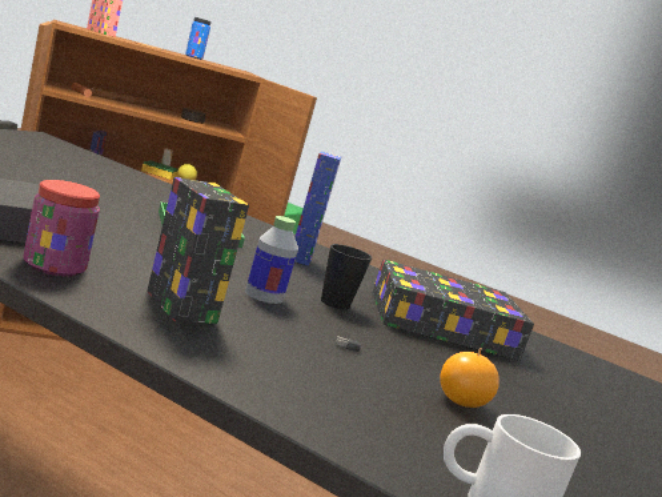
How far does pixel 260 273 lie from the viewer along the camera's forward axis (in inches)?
42.82

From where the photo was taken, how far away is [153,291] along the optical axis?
38.27 inches

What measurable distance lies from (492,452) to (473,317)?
47.8cm

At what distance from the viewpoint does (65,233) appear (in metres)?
0.93

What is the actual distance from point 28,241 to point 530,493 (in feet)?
2.17

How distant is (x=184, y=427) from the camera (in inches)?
89.62

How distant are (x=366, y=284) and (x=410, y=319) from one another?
21.2cm

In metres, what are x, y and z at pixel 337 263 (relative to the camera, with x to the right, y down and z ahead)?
(0.009, 0.022, 1.145)

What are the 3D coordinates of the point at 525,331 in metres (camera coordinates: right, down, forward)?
(0.292, 0.125, 1.169)

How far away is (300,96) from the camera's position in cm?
231.4

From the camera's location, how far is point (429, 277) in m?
1.26

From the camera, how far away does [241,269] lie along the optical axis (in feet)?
3.99

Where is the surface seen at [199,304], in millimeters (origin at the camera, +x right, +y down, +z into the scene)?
(-164, 69, 929)

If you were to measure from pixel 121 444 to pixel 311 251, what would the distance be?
1.06 meters

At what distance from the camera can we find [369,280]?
1.39 metres

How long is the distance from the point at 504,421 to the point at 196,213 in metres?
0.42

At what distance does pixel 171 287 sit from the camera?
0.93 metres
